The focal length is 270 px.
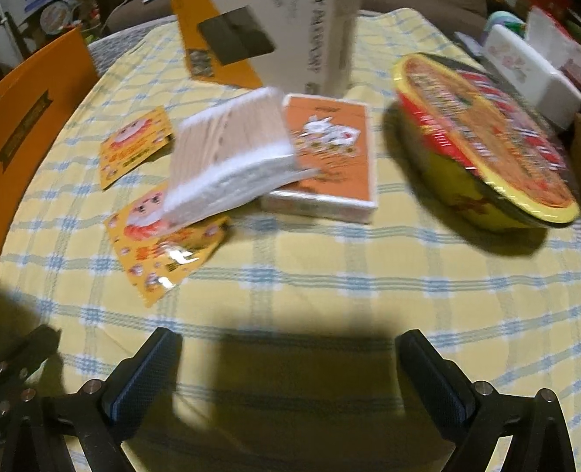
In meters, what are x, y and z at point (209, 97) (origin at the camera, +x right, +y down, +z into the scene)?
(-0.066, -0.115, 0.193)

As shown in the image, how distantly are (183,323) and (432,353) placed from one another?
0.352 feet

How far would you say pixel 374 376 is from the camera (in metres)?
0.10

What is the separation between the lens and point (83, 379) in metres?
0.09

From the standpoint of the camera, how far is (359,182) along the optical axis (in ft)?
0.44

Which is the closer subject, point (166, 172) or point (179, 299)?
point (179, 299)

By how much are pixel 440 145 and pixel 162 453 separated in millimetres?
196

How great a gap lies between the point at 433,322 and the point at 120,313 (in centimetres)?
15.8

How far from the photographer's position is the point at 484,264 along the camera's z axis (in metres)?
0.13

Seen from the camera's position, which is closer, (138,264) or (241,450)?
(241,450)

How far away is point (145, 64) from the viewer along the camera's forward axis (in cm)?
24.9

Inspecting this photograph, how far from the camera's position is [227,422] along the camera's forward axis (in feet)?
0.30

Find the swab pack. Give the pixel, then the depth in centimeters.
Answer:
[229, 159], 11.9 centimeters

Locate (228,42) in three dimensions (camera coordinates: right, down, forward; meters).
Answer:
(-0.047, -0.151, 0.165)

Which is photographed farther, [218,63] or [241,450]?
[218,63]

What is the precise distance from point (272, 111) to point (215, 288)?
0.10m

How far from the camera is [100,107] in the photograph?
20.1 centimetres

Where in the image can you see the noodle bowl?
(482, 146)

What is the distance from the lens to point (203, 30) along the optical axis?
0.16 m
